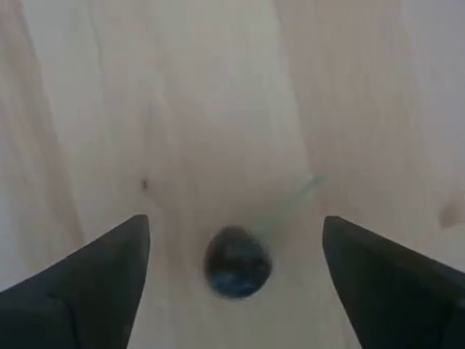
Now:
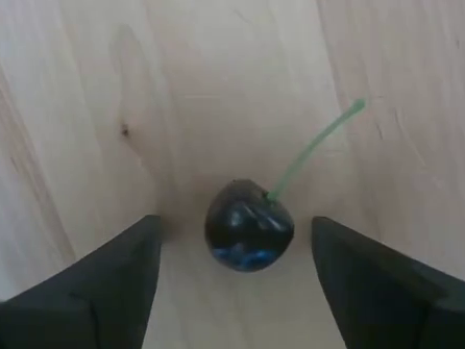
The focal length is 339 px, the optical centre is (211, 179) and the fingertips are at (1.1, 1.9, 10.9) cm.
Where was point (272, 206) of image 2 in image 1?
[257, 249]
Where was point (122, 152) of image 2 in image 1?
[141, 201]
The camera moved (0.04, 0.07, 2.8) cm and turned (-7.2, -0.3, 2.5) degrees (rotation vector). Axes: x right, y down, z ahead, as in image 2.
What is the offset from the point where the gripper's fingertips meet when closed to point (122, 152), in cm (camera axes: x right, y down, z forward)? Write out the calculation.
Match in image 1: (141, 201)
Lens distortion: small
Corrected for the turn = (141, 201) rotated by (7.2, 0.3, -2.5) degrees = (143, 161)
Parallax in x = 143 − 122 = 21 px
Pixels from centre = 143 − 211 = -68 px
Depth = (focal length × move right − pixels from centre × move ahead) / parallax = (339 × 0.04 − (-68) × 2.8) / 21 = (13.56 − (-190.4)) / 21 = 203.96 / 21 = 9.7 cm
Right of the camera = (x − centre x) × depth / focal length = (122 − 211) × 9.7 / 339 = -2.5 cm
Down from the camera = (y − centre y) × depth / focal length = (152 − 179) × 9.7 / 339 = -0.8 cm
From the fingertips = (right, down, depth) − fingertips = (-2.5, -0.8, 9.7) − (1.1, 1.9, 10.9) = (-3.6, -2.7, -1.2) cm
If I closed now, would that point be between the fingertips? no
